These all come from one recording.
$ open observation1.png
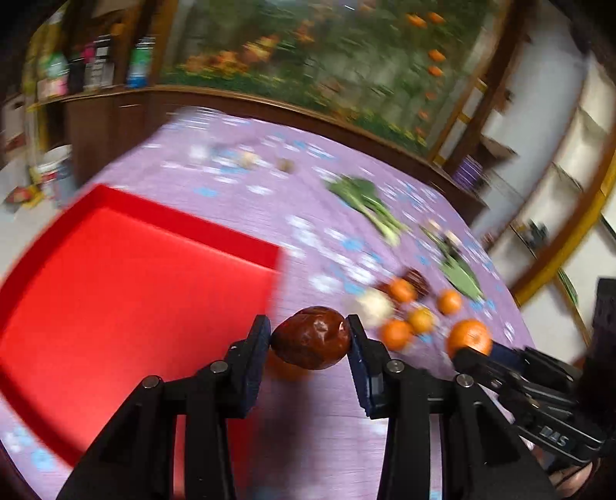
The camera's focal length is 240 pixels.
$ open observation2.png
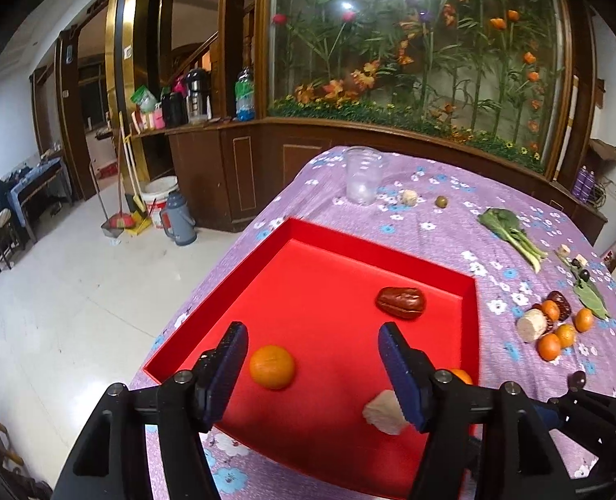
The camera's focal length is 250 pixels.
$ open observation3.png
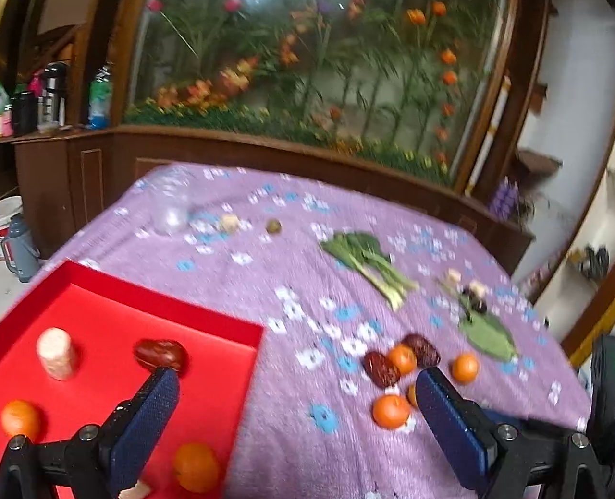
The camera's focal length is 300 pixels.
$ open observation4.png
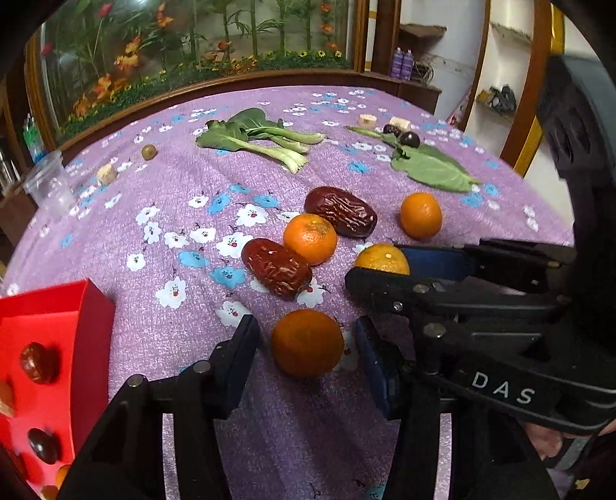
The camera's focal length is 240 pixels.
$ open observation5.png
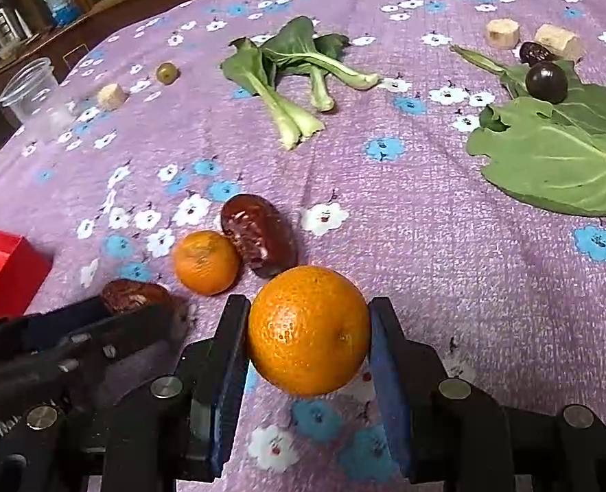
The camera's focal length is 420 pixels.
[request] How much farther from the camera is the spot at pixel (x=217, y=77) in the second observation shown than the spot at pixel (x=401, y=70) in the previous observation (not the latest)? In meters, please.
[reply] 0.169
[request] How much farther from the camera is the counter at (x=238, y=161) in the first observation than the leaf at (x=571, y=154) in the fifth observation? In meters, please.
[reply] 0.192
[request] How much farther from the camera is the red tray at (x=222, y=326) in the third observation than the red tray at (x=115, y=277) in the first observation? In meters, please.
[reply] 0.100
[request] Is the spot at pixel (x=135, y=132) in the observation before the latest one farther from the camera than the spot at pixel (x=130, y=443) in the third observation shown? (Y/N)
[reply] Y
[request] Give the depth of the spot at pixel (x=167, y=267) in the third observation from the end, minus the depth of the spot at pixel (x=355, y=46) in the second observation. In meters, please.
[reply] -0.643
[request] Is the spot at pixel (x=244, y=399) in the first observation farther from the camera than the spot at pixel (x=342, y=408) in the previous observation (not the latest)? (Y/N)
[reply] N
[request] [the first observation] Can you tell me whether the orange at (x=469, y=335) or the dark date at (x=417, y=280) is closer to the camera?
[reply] orange
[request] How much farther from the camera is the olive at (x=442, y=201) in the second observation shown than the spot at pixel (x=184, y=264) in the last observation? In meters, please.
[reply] 0.228
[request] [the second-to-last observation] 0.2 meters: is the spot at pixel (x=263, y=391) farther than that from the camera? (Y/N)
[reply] N
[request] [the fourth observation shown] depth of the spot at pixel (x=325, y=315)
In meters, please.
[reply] 0.109
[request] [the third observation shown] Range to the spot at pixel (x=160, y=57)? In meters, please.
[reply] 1.057
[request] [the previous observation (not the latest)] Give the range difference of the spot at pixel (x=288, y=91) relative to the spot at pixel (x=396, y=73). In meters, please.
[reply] -0.579
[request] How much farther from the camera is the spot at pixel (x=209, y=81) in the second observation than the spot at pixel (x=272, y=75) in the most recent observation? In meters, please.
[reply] 1.009
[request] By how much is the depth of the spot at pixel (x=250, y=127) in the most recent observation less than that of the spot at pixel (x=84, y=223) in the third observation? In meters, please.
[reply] 0.921
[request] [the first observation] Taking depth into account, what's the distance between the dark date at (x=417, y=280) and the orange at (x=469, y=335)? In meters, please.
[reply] 0.138
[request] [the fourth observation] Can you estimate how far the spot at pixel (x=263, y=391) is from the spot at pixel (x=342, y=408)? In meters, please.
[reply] 0.040
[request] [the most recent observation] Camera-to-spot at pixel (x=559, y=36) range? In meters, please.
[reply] 0.236
